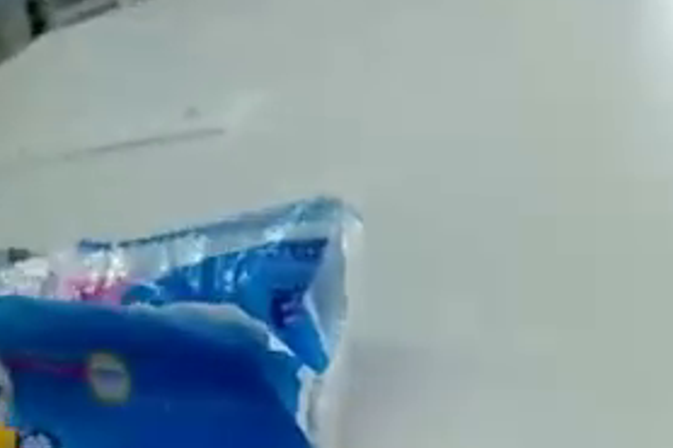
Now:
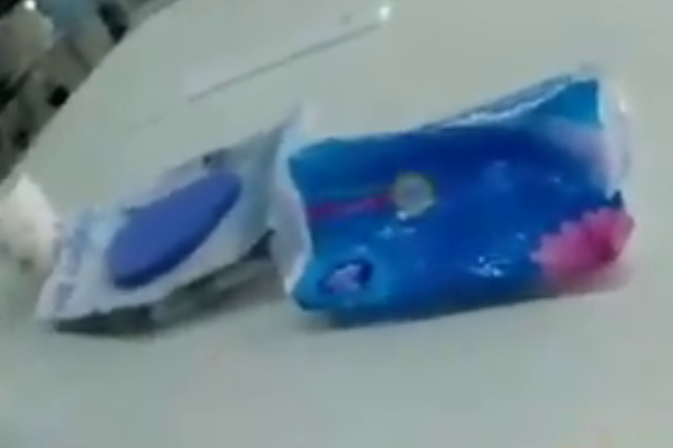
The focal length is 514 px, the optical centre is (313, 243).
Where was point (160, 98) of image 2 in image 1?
[14, 143]
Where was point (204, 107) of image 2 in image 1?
[40, 176]
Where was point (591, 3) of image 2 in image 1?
[461, 164]
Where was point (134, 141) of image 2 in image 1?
out of view
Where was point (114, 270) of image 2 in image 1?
out of view
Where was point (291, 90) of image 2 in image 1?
[116, 188]
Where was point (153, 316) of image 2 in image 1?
out of view
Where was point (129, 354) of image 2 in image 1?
out of view
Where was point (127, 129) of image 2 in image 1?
out of view
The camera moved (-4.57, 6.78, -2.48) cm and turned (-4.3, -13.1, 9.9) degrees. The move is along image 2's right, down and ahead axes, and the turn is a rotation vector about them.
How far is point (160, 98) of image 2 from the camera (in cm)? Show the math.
In image 1: (14, 143)
Lens distortion: too large to triangulate
Depth by eye ≈ 53.8 cm
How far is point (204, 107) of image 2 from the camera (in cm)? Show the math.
In image 1: (40, 176)
Lens distortion: too large to triangulate
Depth by eye ≈ 43.8 cm
